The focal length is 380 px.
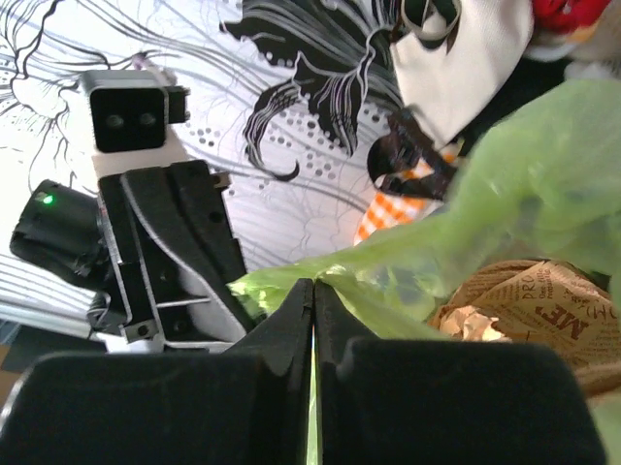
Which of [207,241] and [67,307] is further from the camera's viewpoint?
[67,307]

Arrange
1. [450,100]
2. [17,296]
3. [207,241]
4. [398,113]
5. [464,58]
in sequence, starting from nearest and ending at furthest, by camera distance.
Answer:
[207,241]
[464,58]
[450,100]
[398,113]
[17,296]

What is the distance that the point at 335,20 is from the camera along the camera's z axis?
668mm

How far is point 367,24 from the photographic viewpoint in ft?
2.235

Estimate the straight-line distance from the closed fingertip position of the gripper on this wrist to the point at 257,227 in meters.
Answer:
0.657

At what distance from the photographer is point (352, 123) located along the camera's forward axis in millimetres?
749

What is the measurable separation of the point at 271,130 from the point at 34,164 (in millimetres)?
422

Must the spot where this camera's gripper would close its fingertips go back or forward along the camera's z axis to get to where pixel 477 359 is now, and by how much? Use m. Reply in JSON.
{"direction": "back", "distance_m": 0.115}

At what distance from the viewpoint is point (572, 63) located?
1.517 ft

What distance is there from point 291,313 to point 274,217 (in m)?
0.698

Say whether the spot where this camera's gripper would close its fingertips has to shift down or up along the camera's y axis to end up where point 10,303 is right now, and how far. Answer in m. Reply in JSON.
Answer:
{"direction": "down", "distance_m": 0.113}

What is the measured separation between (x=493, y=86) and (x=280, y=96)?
366 mm

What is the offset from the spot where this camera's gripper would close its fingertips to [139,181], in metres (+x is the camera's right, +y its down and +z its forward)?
(-0.082, -0.045, 0.028)

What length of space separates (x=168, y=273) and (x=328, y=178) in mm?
623

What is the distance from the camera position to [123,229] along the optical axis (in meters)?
0.180

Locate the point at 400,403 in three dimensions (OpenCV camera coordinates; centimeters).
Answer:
(0.7, 1.4, 3.1)

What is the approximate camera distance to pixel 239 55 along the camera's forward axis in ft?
2.155

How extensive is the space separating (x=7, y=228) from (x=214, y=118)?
1.422ft

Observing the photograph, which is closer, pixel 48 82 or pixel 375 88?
pixel 48 82

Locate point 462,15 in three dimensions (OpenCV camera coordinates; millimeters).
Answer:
(217, -320, 537)

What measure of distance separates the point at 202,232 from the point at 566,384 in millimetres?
165

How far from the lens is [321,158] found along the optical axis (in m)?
0.765

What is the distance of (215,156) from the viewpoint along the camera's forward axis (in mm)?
717

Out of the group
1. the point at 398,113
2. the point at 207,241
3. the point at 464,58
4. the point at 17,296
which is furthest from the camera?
the point at 17,296

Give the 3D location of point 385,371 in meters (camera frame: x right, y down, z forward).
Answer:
(0.007, 0.012, 0.033)

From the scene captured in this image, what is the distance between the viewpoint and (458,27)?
55.6cm
